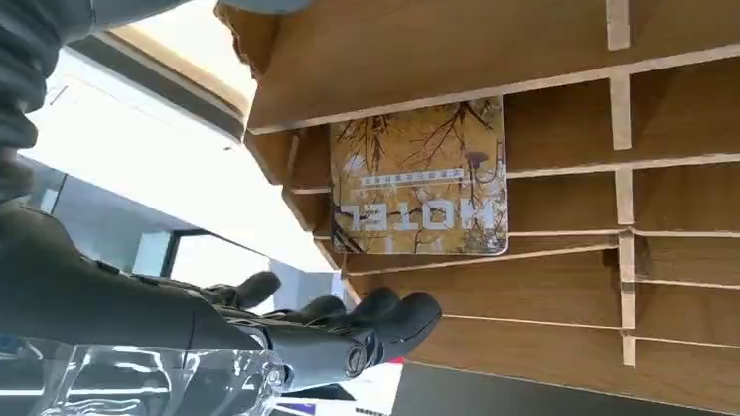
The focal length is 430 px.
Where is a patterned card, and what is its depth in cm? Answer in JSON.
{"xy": [418, 159], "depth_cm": 12.3}
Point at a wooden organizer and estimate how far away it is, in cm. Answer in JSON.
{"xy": [606, 309], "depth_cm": 14.6}
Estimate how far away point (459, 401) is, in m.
0.261
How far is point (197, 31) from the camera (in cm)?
21.9
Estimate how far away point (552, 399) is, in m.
0.237
